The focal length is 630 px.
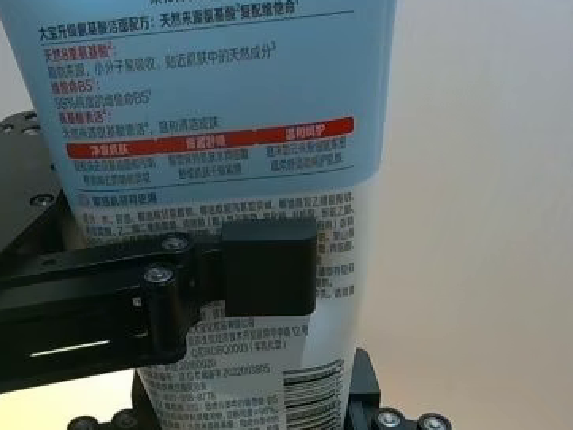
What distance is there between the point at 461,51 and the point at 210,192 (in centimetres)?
27.8

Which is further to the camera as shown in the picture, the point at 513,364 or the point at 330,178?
the point at 513,364

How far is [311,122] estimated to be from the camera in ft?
0.30

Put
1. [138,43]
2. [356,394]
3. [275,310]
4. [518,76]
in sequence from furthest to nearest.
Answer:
[518,76] → [356,394] → [275,310] → [138,43]

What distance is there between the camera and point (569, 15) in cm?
31.2

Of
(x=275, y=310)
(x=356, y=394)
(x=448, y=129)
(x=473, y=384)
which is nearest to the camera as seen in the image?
(x=275, y=310)

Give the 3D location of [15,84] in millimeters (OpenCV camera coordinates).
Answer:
(-241, -116, 538)

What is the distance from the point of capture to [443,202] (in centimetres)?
36.6

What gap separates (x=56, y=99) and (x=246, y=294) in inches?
1.65

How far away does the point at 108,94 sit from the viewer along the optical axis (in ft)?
0.28

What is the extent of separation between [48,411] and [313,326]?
1.135ft

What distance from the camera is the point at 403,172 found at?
37.4 centimetres

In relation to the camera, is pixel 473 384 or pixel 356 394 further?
pixel 473 384

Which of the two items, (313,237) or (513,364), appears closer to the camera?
(313,237)

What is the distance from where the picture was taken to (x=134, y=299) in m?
0.09

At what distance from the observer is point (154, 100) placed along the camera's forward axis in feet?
0.28

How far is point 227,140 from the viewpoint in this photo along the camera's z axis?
0.09 m

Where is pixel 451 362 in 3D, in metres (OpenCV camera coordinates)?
(0.099, 0.090, 0.387)

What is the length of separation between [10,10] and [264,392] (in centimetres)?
8.6

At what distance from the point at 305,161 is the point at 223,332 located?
4.0cm

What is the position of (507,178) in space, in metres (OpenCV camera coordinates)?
(0.115, -0.019, 0.344)

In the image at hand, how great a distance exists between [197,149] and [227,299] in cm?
2.6

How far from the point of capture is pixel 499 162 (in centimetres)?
34.5
